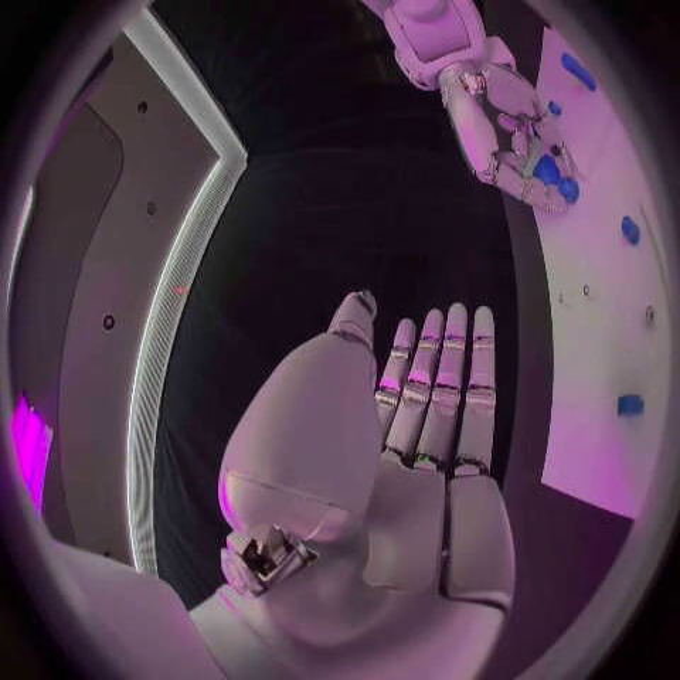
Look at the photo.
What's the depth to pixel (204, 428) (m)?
0.654
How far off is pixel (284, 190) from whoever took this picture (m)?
0.996
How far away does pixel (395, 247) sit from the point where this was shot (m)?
0.717
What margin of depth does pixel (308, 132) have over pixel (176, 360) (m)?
0.270
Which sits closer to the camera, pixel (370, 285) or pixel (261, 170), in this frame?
pixel (370, 285)
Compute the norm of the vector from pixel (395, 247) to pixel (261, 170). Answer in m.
1.179
